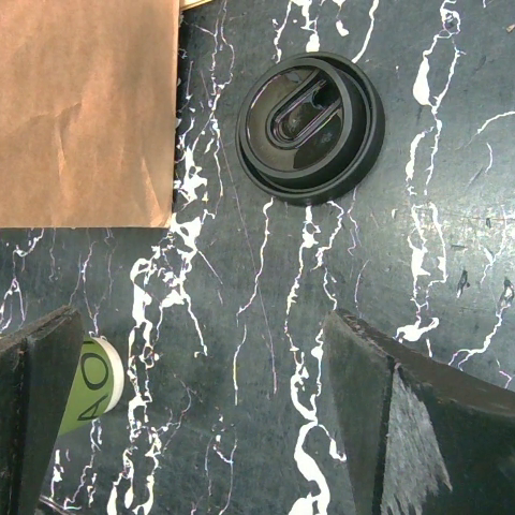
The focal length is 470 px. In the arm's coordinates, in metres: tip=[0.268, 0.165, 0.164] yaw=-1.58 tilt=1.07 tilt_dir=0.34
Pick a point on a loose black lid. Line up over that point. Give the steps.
Loose black lid: pixel (310, 128)
Going straight down, the gripper lands at: (340, 312)
Error right in the picture ~ -0.003 m
Error up in the picture ~ 0.104 m
Picture right, in the arm's axes = (cos(yaw), sin(yaw)) = (cos(-1.58), sin(-1.58)) = (-0.009, -1.000)
Picture up, in the arm's axes = (-sin(yaw), cos(yaw)) = (1.000, -0.009)
Move = error right * picture right + error up * picture up = -0.003 * (-0.009, -1.000) + 0.104 * (1.000, -0.009) = (0.104, 0.002) m
New position = tip + move = (0.268, 0.165) + (0.104, 0.002) = (0.372, 0.167) m
Length of the move = sqrt(0.104**2 + 0.002**2) = 0.104 m
Lined up to begin with (within 0.02 m)? 0.104 >= 0.02, so no
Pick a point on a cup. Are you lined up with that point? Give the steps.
Cup: pixel (91, 380)
Going straight down, the gripper lands at: (340, 312)
Error right in the picture ~ -0.169 m
Error up in the picture ~ -0.048 m
Picture right, in the arm's axes = (cos(yaw), sin(yaw)) = (cos(-1.58), sin(-1.58)) = (-0.009, -1.000)
Picture up, in the arm's axes = (-sin(yaw), cos(yaw)) = (1.000, -0.009)
Move = error right * picture right + error up * picture up = -0.169 * (-0.009, -1.000) + (-0.048) * (1.000, -0.009) = (-0.046, 0.169) m
New position = tip + move = (0.268, 0.165) + (-0.046, 0.169) = (0.222, 0.334) m
Length of the move = sqrt((-0.046)**2 + 0.169**2) = 0.175 m
Lined up (within 0.02 m)? 0.175 >= 0.02, so no
